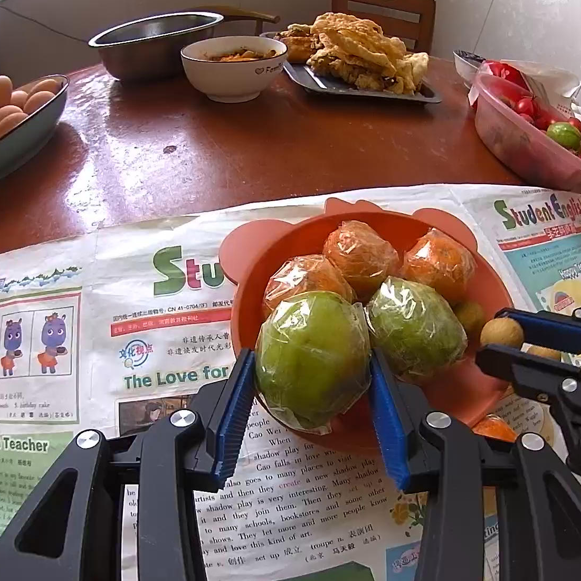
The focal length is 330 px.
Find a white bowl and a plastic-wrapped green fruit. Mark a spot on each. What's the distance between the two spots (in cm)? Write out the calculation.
White bowl: pixel (225, 83), depth ≈ 26.8 cm
Plastic-wrapped green fruit: pixel (313, 344), depth ≈ 10.1 cm
Offset in the image plane ≈ 22.9 cm
Depth offset = 26.8 − 10.1 = 16.7 cm
Straight-line distance = √(offset in the image plane² + depth offset²) = √(22.9² + 16.7²) = 28.3 cm
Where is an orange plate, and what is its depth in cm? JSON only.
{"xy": [257, 247], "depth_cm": 16.5}
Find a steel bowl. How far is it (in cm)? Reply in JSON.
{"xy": [143, 49], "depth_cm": 26.9}
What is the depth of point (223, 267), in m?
0.155
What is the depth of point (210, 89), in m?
0.278
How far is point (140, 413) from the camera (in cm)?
13.3
